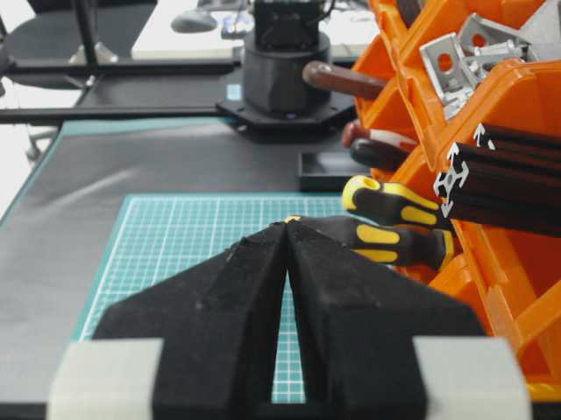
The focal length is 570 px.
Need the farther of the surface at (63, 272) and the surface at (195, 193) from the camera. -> The more distant is the surface at (195, 193).
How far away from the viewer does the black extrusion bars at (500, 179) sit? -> It's 18.3 cm away.
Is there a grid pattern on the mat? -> Yes, a light grid.
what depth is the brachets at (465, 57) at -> The camera is 27.6 cm from the brachets at (465, 57).
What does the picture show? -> A black gripper reaches over a green gridded mat on a dark table, beside orange bins holding metal brackets, black bars and handled tools.
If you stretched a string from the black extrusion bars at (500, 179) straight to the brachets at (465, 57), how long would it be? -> That's roughly 11.6 cm.
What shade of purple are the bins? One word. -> Orange
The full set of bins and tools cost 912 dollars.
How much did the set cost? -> The set cost 912 dollars.
